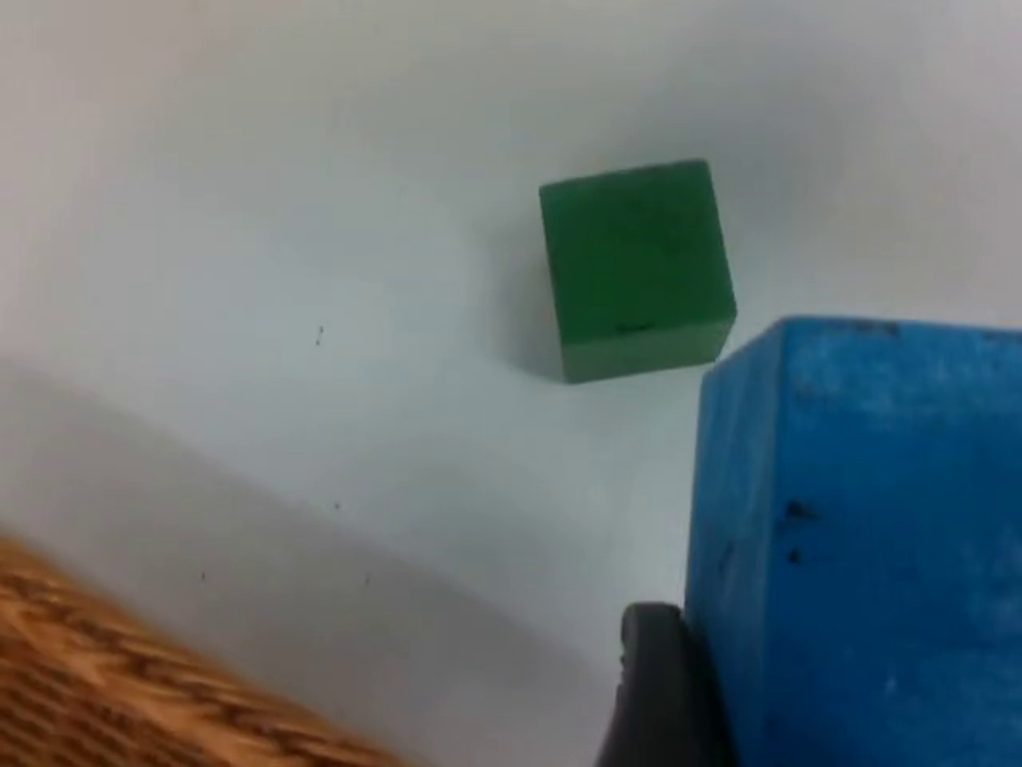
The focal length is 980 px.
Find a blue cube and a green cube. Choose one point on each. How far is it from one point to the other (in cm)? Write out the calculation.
Blue cube: pixel (863, 528), depth ≈ 8.1 cm
Green cube: pixel (639, 269), depth ≈ 27.0 cm
Offset across the image ≈ 4.7 cm
Depth offset = 27.0 − 8.1 = 18.9 cm
Straight-line distance = √(offset across the image² + depth offset²) = √(4.7² + 18.9²) = 19.5 cm
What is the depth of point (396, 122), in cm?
34.4
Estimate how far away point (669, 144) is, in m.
0.333
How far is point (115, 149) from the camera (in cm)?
35.1
